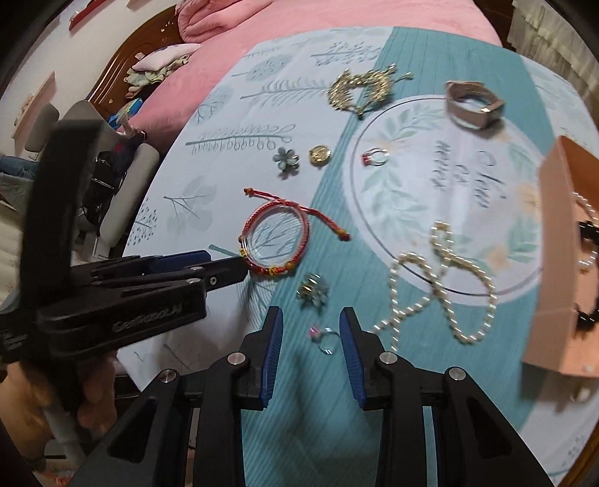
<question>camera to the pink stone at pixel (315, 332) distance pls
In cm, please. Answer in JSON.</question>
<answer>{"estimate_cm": 15.3}</answer>
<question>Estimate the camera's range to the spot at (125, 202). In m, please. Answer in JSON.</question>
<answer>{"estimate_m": 0.781}</answer>
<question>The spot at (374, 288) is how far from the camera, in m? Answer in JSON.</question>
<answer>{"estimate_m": 0.148}</answer>
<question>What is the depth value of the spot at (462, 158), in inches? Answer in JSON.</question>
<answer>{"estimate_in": 5.8}</answer>
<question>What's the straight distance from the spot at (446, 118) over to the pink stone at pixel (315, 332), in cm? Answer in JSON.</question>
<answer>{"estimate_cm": 22.2}</answer>
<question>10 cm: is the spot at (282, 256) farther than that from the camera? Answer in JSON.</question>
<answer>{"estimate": true}</answer>
